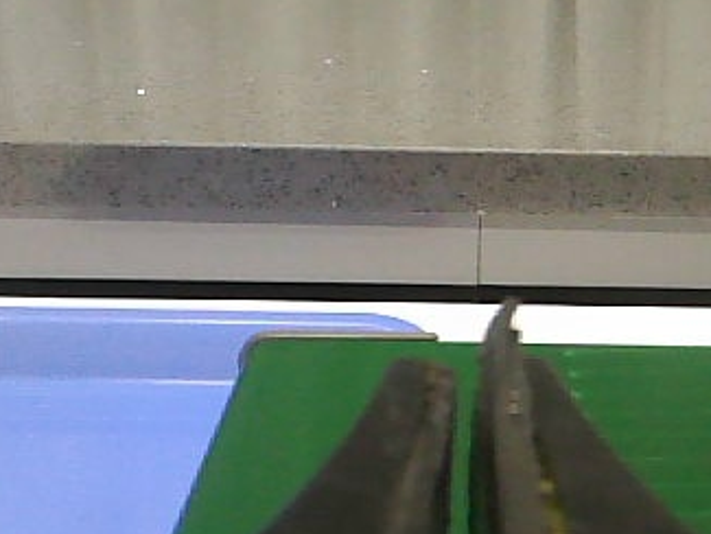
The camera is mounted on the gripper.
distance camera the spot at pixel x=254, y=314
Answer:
549 mm.
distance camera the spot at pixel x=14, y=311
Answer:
558 mm.
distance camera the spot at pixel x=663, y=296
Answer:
616 mm.
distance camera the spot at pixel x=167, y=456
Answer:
494 mm.
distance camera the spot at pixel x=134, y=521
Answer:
454 mm.
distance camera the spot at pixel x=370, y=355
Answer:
434 mm.
